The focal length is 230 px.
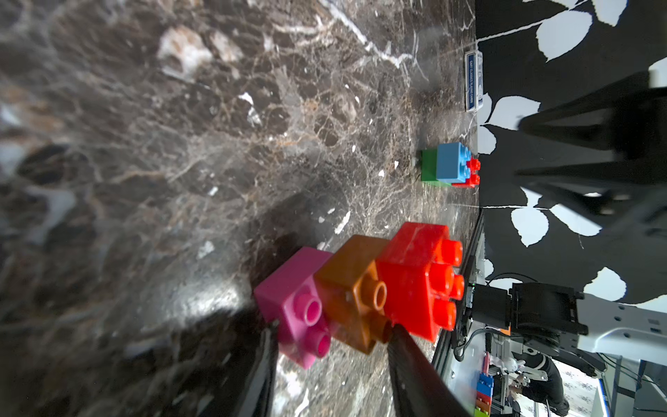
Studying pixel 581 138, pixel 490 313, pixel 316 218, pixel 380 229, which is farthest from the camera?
pixel 490 313

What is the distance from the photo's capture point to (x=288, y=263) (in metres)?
0.104

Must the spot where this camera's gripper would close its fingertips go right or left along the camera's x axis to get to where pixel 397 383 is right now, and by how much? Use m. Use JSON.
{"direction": "right", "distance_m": 0.025}

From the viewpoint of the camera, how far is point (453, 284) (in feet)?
0.317

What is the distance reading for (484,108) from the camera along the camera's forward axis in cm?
58.3

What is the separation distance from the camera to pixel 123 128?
0.062 meters

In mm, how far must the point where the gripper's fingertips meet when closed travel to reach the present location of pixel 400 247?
45

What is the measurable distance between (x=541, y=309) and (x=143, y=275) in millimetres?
491

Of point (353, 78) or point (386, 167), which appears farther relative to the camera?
point (386, 167)

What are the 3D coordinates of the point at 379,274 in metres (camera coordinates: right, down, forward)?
(0.021, 0.027, 0.093)

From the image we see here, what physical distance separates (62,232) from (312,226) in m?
0.086

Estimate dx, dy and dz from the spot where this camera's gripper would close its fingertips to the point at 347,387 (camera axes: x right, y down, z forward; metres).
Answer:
(0.013, 0.062, 0.056)

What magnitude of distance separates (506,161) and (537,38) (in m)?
0.248

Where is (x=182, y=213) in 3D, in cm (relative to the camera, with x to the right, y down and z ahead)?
(-4.6, 0.3, 7.4)

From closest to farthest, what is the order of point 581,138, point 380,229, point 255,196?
1. point 255,196
2. point 380,229
3. point 581,138

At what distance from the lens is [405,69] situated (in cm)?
20.9

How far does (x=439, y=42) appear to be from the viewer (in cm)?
28.8

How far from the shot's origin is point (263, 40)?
0.095m

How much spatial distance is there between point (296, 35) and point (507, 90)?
0.642m

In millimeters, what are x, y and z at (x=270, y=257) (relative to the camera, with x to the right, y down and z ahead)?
(-25, 22, 101)

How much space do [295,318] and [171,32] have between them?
0.096 metres

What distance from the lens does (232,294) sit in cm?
8.8

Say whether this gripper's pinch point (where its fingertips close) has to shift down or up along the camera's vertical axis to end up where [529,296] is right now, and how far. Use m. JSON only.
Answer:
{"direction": "down", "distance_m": 0.091}

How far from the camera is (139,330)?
0.217 feet

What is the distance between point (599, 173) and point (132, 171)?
266 millimetres

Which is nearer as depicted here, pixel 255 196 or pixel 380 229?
pixel 255 196

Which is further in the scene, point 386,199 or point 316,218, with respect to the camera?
point 386,199
